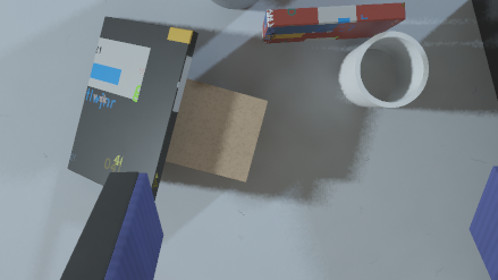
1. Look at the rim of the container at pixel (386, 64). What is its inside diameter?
37 mm.
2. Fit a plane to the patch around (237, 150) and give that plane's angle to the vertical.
90 deg.
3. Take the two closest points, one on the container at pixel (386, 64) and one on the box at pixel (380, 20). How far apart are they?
4 mm.
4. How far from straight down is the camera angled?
3 deg.
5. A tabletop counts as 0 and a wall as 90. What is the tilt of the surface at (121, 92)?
36 deg.
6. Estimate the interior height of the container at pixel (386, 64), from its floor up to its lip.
41 mm.
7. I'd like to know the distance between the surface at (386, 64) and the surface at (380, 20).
56 mm.
